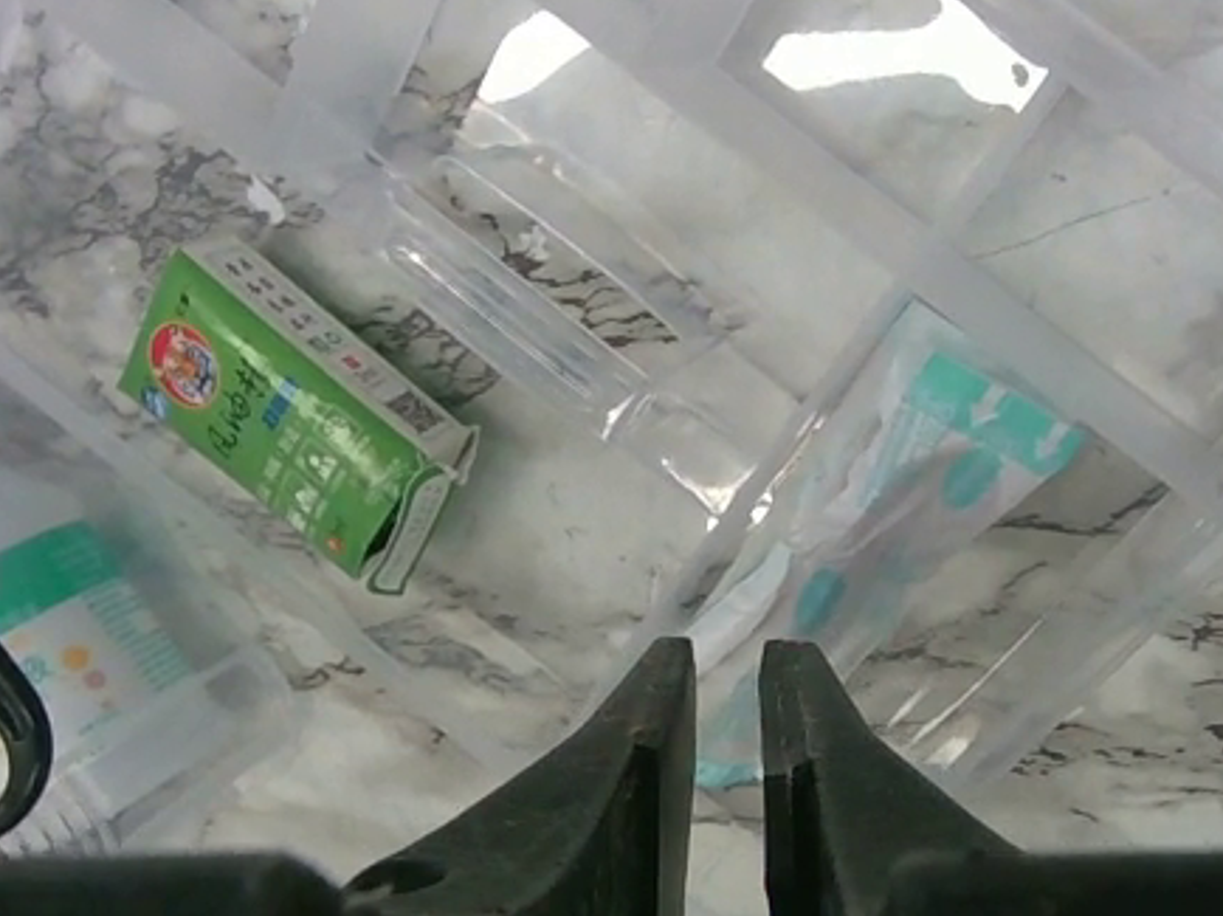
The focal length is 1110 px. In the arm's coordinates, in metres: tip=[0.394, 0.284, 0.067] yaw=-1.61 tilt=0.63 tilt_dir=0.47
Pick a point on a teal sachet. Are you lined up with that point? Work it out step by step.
Teal sachet: pixel (931, 474)
Going straight down, the gripper lands at: (799, 574)
Offset right in the image ≈ 0.019 m
Offset up in the image ≈ 0.018 m
Image right, in the arm's axes = (cos(yaw), sin(yaw)) = (cos(-1.61), sin(-1.61)) = (-0.039, -0.999)
Image up, in the arm's axes = (-sin(yaw), cos(yaw)) = (0.999, -0.039)
Move = offset right × image right + offset up × image up = 0.019 × (-0.039, -0.999) + 0.018 × (0.999, -0.039) = (0.017, -0.020) m
New position = tip + move = (0.394, 0.284) + (0.017, -0.020) = (0.411, 0.264) m
Length of the move = √(0.017² + (-0.020)²) = 0.026 m
Lined up (within 0.02 m)? 0.026 ≥ 0.02, so no
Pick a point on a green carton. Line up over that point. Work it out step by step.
Green carton: pixel (283, 415)
Going straight down, the gripper lands at: (799, 574)
Offset right in the image ≈ -0.091 m
Offset up in the image ≈ 0.021 m
Image right, in the arm's axes = (cos(yaw), sin(yaw)) = (cos(-1.61), sin(-1.61)) = (-0.039, -0.999)
Image up, in the arm's axes = (-sin(yaw), cos(yaw)) = (0.999, -0.039)
Move = offset right × image right + offset up × image up = -0.091 × (-0.039, -0.999) + 0.021 × (0.999, -0.039) = (0.025, 0.090) m
New position = tip + move = (0.394, 0.284) + (0.025, 0.090) = (0.419, 0.374) m
Length of the move = √(0.025² + 0.090²) = 0.093 m
Lined up before moving (within 0.02 m)? 0.093 ≥ 0.02, so no
